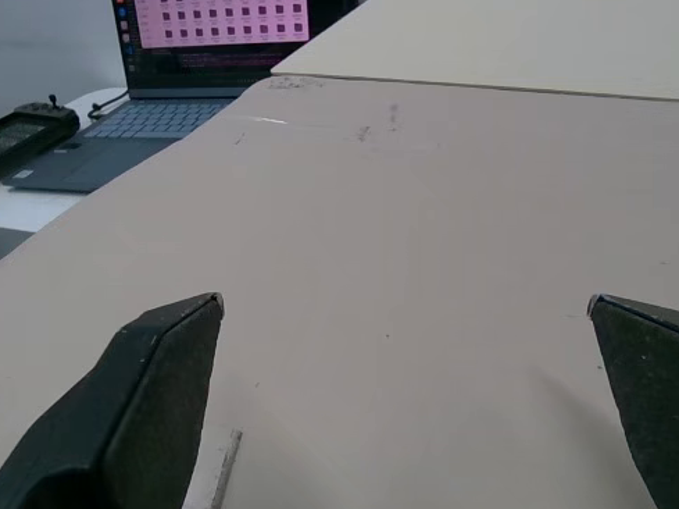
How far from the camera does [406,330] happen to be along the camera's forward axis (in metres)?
0.151

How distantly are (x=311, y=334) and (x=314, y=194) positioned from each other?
83 millimetres

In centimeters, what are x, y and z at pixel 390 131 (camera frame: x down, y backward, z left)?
(-5.9, -26.6, -2.5)

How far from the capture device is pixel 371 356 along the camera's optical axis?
14.4 cm

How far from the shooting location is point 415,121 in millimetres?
272

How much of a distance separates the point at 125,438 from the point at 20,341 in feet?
0.380

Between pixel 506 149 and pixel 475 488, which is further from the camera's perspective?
pixel 506 149

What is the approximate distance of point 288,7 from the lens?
28.46 inches

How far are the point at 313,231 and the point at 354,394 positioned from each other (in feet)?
0.257

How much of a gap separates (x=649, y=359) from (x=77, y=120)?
0.790 meters

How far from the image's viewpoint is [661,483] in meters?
0.079

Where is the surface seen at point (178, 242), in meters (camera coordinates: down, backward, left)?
(-0.004, -0.199, 0.057)

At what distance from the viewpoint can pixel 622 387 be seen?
0.297ft

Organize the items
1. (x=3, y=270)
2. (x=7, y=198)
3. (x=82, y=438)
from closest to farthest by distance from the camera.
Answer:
(x=82, y=438) < (x=3, y=270) < (x=7, y=198)

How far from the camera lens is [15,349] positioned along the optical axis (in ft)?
0.508

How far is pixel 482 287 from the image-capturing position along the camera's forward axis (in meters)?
0.163

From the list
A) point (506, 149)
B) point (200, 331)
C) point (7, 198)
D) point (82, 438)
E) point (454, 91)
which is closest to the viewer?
point (82, 438)

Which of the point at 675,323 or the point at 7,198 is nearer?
the point at 675,323

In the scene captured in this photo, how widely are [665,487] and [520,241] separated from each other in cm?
11.1

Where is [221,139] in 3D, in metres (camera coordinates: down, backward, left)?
(-0.057, -0.278, 0.058)

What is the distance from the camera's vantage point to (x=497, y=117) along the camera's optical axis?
267 millimetres

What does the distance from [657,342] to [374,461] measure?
0.064 m

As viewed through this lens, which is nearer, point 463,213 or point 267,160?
point 463,213
